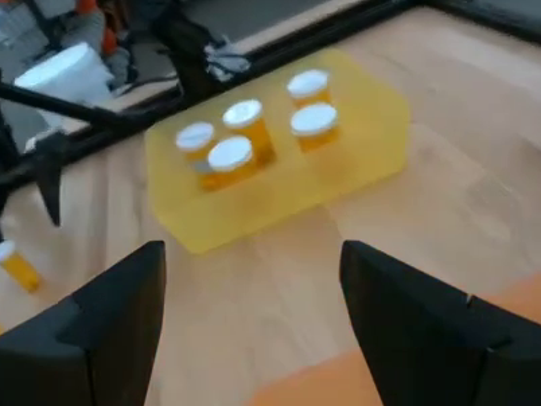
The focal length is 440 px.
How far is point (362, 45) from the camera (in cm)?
64.0
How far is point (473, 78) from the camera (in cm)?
48.5
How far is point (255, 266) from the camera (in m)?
0.399
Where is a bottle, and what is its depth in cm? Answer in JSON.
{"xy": [314, 118], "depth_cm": 41.8}
